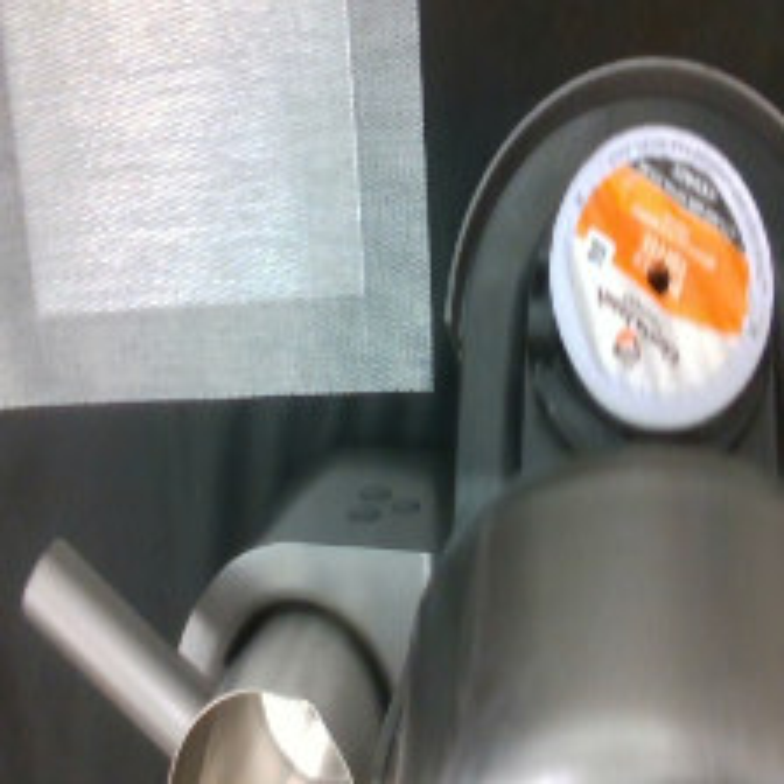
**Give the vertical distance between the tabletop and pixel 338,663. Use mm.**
146

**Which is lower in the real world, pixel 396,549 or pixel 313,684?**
pixel 396,549

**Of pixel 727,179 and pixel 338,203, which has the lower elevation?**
pixel 338,203

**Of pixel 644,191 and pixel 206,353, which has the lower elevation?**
pixel 206,353

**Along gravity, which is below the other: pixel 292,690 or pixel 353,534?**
pixel 353,534

